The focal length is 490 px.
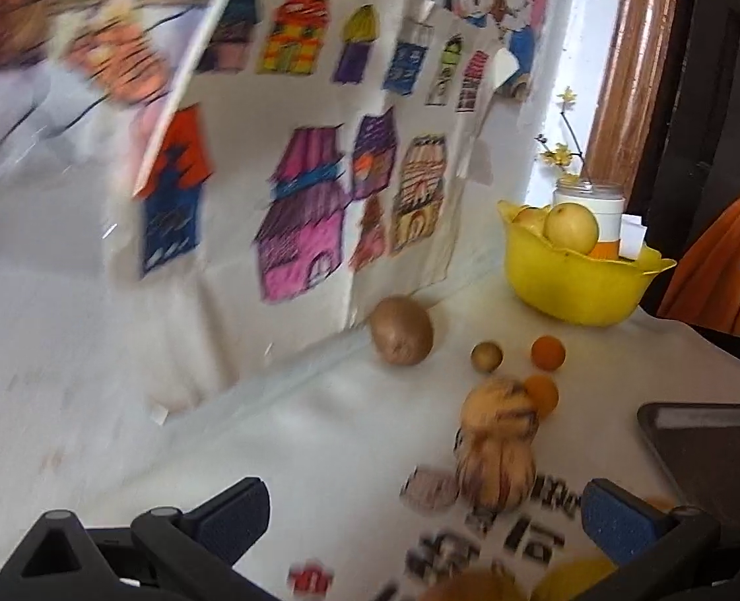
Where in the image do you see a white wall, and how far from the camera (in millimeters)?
(10, 301), 168 millimeters

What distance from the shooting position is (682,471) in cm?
30.8

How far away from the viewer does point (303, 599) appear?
0.199 m

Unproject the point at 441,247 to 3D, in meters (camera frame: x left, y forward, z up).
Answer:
(-0.071, 0.488, 0.054)

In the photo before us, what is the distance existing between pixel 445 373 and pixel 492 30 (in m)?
0.329

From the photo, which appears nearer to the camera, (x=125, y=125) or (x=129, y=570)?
(x=129, y=570)

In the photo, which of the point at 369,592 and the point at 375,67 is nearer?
the point at 369,592

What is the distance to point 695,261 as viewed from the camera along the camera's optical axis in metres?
0.787

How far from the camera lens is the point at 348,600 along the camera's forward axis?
20.2cm

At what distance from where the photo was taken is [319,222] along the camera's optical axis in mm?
319

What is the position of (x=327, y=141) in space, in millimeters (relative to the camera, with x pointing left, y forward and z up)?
(28, 293, 99)

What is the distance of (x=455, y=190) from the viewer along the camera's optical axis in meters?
0.464

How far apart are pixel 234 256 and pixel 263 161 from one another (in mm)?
55

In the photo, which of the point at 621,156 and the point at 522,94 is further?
the point at 621,156

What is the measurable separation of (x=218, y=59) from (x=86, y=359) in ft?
0.505

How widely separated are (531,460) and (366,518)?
0.100 meters

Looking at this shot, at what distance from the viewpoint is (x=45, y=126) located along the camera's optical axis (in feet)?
0.516

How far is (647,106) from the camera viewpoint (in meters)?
0.534
